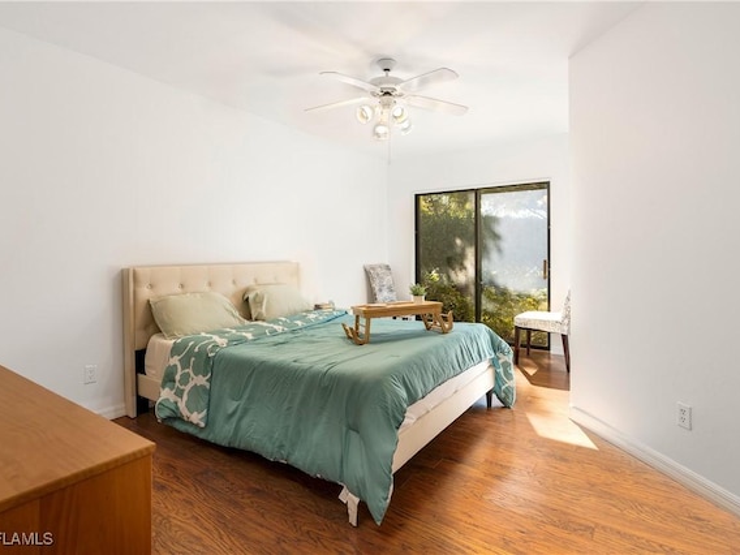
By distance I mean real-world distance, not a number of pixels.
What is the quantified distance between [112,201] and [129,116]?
0.65 m

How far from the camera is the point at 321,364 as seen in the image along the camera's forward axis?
7.49 feet

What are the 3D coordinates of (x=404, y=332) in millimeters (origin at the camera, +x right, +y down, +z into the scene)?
(246, 390, 3065)

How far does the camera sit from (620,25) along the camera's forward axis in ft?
8.54

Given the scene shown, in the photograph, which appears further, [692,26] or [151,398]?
[151,398]

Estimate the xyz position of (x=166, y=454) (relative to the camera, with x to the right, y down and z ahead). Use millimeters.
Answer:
(-1224, 1062, 2652)

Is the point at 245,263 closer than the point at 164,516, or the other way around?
the point at 164,516

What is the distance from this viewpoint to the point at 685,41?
219 centimetres

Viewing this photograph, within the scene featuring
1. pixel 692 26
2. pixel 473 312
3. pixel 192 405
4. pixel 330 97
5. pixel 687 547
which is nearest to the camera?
pixel 687 547

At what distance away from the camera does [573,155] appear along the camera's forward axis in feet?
10.1

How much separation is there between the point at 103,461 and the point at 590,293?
9.79 ft

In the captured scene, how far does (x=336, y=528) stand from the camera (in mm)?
1921

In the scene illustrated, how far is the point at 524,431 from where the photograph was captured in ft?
9.63

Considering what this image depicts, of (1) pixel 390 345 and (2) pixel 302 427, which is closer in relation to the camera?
(2) pixel 302 427

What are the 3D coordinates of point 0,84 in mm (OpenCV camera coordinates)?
(-2209, -1159, 2665)

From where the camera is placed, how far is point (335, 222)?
5.32 m

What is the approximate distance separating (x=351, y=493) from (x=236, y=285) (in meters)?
2.43

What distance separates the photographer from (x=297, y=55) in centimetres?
298

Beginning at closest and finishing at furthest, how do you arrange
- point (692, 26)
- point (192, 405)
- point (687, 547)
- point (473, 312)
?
point (687, 547), point (692, 26), point (192, 405), point (473, 312)

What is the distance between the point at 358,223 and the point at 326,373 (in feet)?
12.4

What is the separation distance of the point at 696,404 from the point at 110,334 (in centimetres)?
369

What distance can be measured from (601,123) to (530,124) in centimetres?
179

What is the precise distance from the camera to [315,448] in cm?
209
